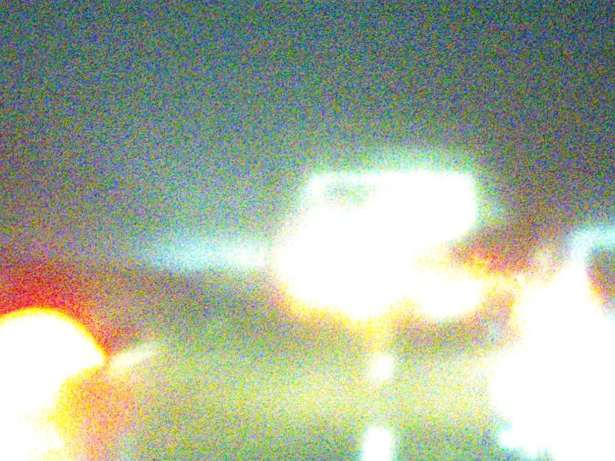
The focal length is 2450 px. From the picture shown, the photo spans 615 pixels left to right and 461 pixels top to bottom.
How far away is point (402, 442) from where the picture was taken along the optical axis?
20973 mm

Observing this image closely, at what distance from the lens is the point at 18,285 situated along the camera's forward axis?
36.8 ft

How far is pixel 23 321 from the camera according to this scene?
10869 mm

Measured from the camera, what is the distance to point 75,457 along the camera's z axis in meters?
10.8

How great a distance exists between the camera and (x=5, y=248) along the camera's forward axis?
10849 millimetres

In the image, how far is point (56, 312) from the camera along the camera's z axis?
423 inches

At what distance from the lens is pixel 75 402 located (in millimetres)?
11943

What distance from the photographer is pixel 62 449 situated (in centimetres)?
1086

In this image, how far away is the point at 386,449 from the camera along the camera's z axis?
20.8 m
